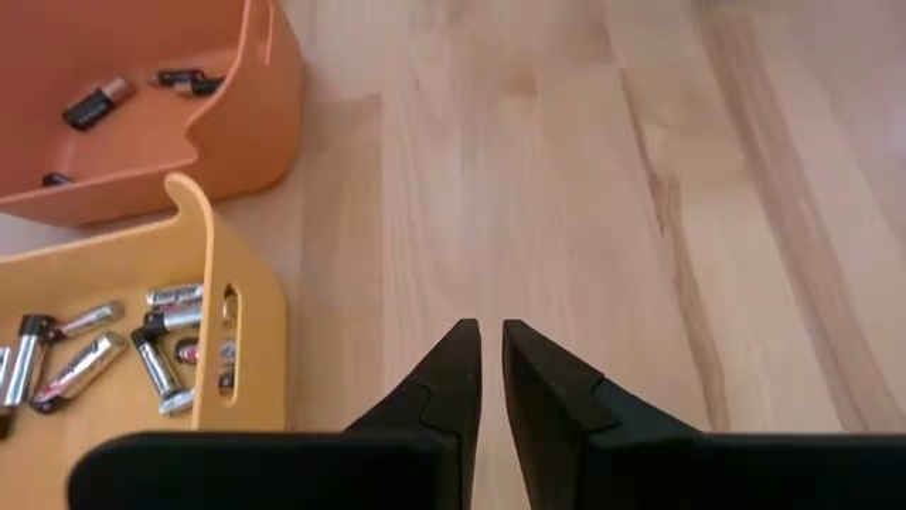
Between the yellow bin @ (61, 278) and the orange bin @ (221, 136), the one closer to the gripper's fingertips is the orange bin.
As the camera sees it, getting the orange bin @ (221, 136) to the battery @ (82, 369) takes a move of 8.5 centimeters left, 11.5 centimeters down and 2.2 centimeters forward.
